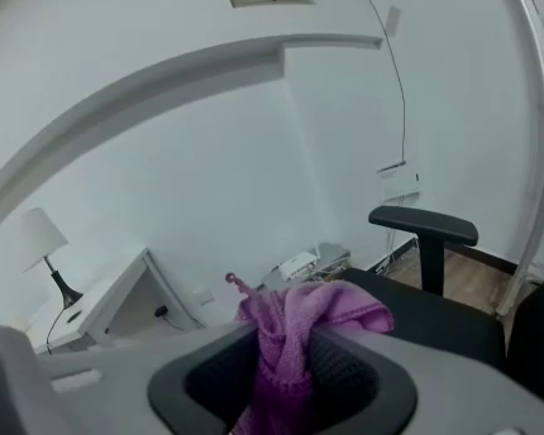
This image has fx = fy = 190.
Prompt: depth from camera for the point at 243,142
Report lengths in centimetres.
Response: 86.8 cm

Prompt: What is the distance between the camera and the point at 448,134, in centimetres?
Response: 72.6 cm

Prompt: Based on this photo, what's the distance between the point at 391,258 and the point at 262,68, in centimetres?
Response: 133.7 cm

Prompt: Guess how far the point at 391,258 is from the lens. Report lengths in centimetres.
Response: 109.7 cm

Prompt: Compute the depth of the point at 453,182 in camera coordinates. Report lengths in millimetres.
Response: 798 mm

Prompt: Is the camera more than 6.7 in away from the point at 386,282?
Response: yes

